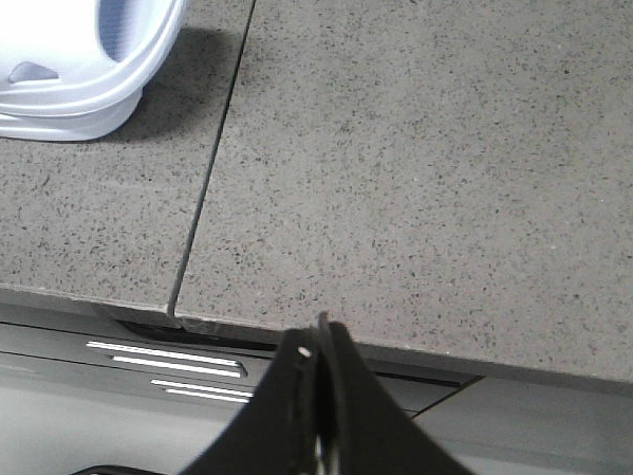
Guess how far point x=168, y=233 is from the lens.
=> Point x=168, y=233 sits about 12.7 in away.
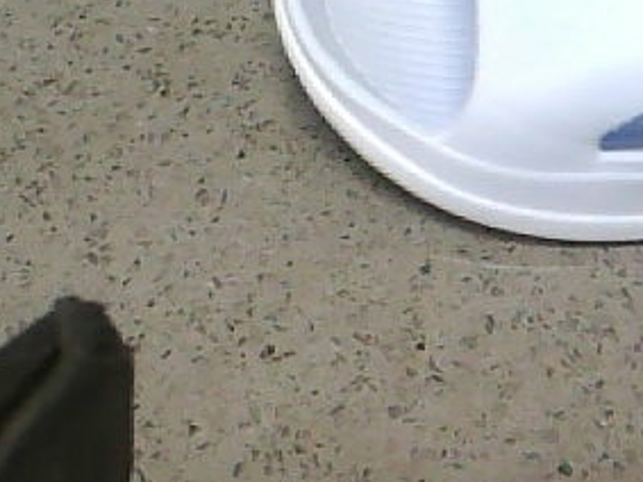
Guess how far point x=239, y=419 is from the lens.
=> Point x=239, y=419 sits about 9.6 in away.
